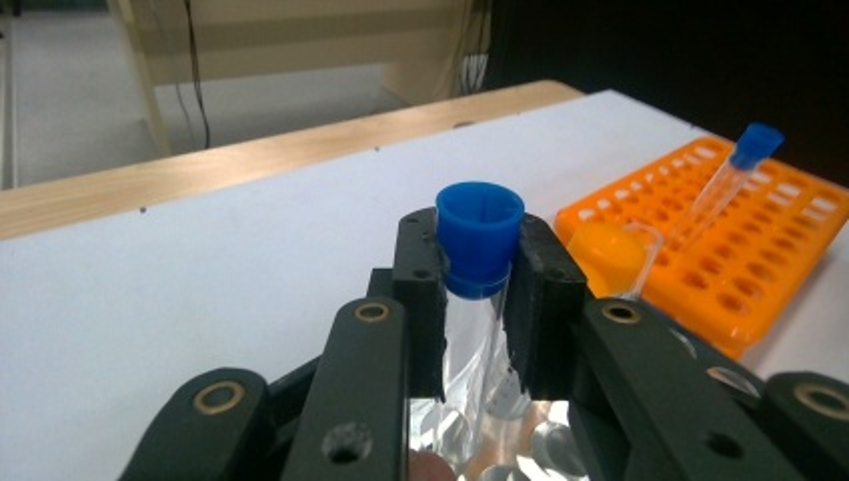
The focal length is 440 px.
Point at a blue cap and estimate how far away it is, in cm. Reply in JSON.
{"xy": [479, 207], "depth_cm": 11.4}
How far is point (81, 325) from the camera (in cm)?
23.1
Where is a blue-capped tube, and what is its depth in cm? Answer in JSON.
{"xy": [761, 139], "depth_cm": 20.7}
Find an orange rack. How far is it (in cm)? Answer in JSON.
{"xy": [723, 285], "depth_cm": 24.0}
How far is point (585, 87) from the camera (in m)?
1.343
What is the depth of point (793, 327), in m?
0.290
